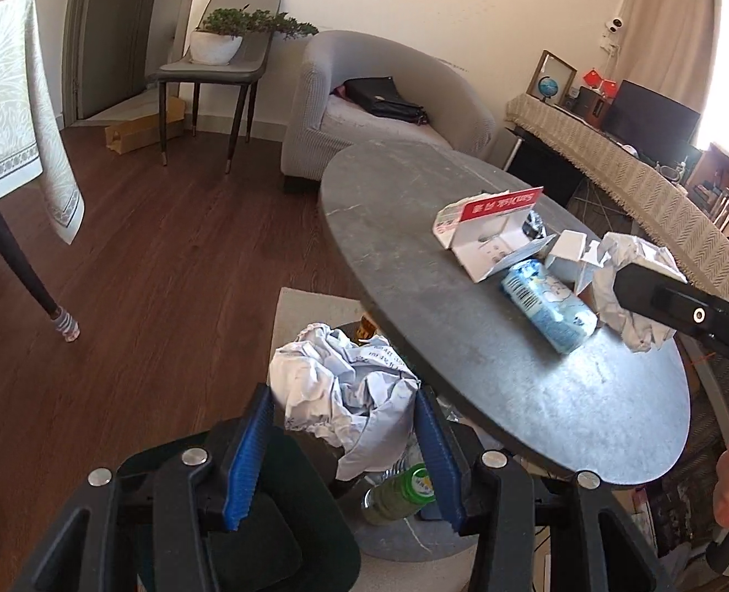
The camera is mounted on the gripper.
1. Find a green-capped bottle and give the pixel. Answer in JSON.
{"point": [400, 492]}
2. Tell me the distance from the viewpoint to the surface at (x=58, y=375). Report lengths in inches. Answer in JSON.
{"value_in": 20}
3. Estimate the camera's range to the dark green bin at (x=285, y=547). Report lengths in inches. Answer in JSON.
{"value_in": 18}
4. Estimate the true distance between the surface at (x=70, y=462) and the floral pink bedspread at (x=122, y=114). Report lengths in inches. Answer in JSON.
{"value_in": null}
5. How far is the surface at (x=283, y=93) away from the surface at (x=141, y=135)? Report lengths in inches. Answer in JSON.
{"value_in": 29}
